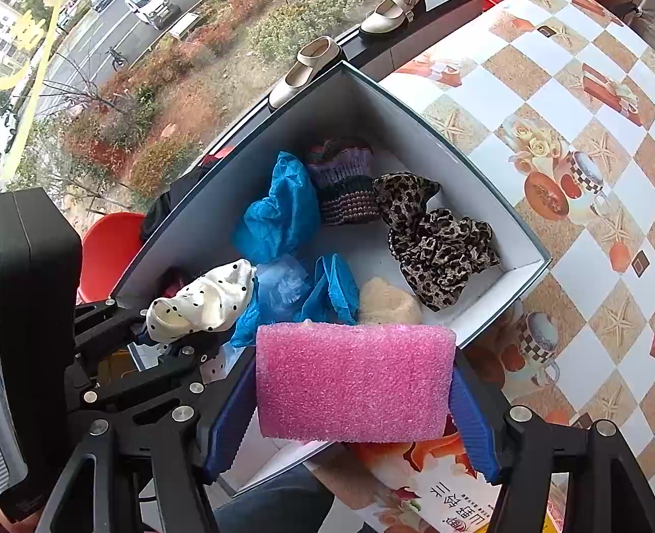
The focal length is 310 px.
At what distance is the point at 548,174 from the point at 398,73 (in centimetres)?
19.6

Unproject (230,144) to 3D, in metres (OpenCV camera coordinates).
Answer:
(-0.271, -0.335, 0.786)

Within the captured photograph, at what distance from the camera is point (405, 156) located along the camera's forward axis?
10.30 inches

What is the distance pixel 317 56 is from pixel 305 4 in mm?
1535

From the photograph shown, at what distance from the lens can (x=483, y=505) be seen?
16.8cm

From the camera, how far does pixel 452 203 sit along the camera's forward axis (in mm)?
246

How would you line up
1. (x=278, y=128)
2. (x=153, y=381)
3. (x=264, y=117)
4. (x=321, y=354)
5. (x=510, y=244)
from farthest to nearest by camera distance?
(x=264, y=117) → (x=278, y=128) → (x=510, y=244) → (x=153, y=381) → (x=321, y=354)

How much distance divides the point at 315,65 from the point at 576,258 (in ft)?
2.32

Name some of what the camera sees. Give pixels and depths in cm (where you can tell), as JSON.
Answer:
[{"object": "checkered tablecloth", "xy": [628, 177]}, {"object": "pink foam sponge", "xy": [355, 380], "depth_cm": 10.0}, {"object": "printed carton", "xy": [441, 501], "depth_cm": 17.8}]

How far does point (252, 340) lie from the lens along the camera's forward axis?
0.756 feet

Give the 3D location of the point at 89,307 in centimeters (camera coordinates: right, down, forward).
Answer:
(-15.3, 2.5, 15.6)

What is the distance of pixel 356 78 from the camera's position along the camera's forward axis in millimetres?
206

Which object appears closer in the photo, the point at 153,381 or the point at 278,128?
the point at 153,381

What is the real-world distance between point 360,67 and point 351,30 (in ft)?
0.48

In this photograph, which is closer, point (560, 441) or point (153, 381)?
point (560, 441)

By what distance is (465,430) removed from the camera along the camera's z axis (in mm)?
79

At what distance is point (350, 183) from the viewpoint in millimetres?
236

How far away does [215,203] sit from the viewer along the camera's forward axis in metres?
0.25
